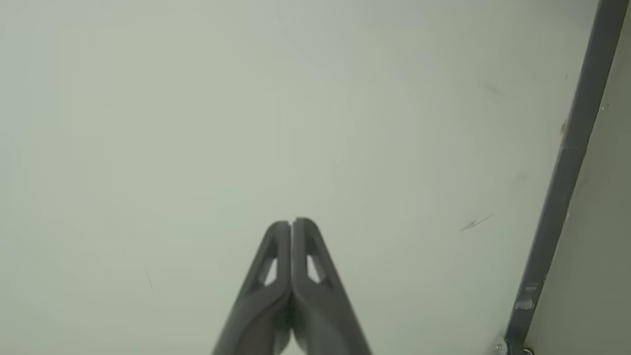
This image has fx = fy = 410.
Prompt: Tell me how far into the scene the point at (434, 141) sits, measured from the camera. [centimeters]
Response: The depth is 76.3 cm.

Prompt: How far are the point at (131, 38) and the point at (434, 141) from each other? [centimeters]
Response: My estimate is 53.8 cm.

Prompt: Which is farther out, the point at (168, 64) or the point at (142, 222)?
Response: That would be the point at (142, 222).

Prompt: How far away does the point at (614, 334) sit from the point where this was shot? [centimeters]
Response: About 70.0 cm from the camera.

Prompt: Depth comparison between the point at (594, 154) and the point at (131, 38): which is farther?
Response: The more distant is the point at (594, 154).

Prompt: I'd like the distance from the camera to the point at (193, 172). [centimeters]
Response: Roughly 75.3 cm.

